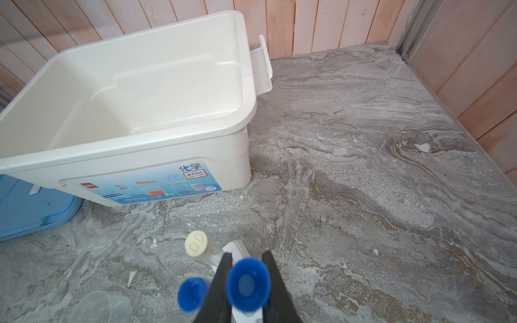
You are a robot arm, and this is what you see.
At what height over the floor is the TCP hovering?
7.1 in.
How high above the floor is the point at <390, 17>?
1.9 in.
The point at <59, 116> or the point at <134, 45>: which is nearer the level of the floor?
The point at <59, 116>.
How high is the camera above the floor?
11.2 in.
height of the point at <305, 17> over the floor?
3.1 in.
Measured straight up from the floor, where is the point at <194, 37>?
6.0 in.
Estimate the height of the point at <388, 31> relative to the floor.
0.7 in.
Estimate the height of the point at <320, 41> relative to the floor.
0.9 in.
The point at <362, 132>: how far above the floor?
0.0 in.
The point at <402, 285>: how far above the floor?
0.0 in.
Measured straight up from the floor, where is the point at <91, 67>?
5.6 in.
